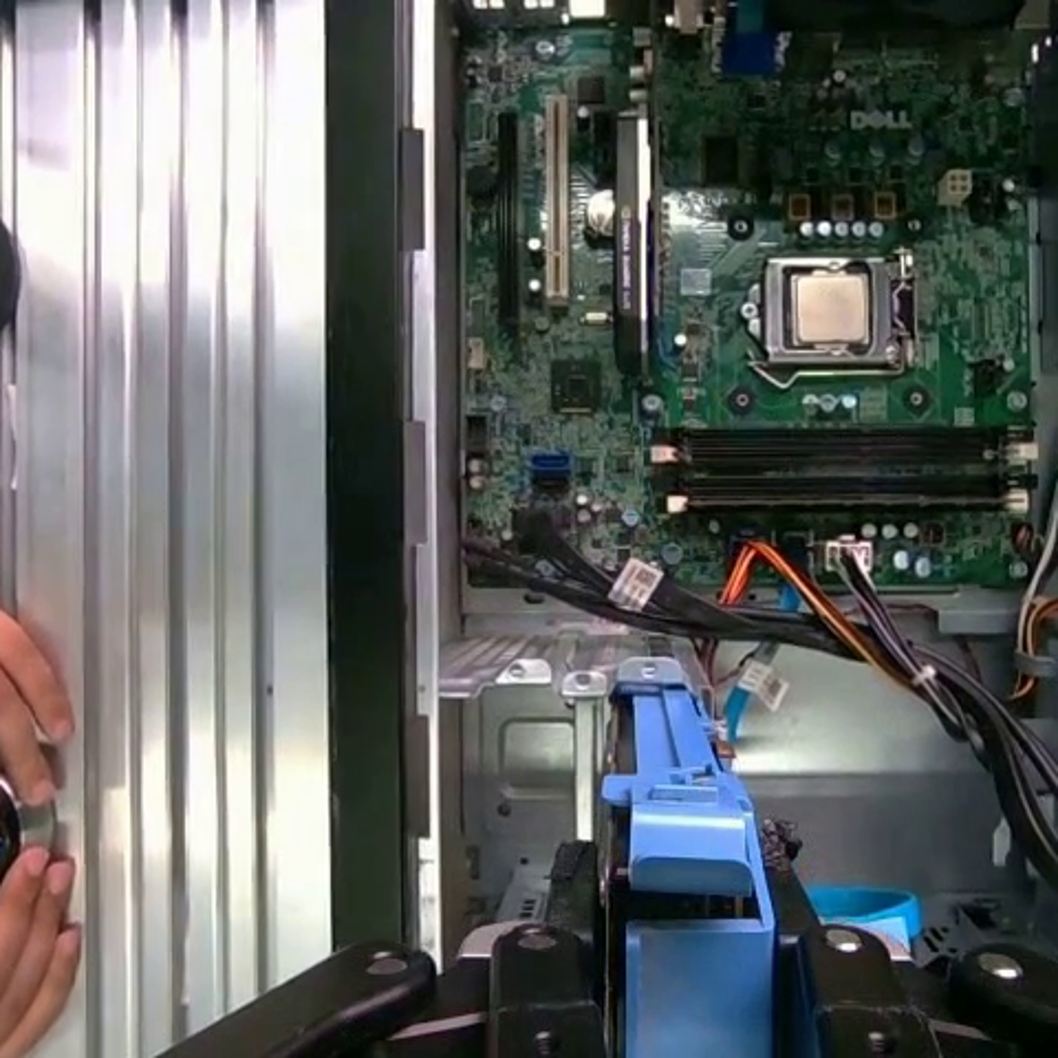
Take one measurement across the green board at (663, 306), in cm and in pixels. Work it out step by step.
Actual span ≈ 24.3 cm
Edge pixels: (466, 302), (1028, 314)
Span in the image = √((1028 − 466)² + (314 − 302)²) = 562 px
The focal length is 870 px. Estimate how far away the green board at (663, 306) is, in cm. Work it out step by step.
Depth = focal length × actual span / span in the image = 870 × 24.3 / 562 = 37.6 cm
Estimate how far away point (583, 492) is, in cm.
37.3
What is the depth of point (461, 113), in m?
0.38
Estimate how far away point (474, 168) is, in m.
0.37
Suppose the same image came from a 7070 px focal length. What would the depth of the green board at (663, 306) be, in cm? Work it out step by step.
Depth = focal length × actual span / span in the image = 7070 × 24.3 / 562 = 305.7 cm
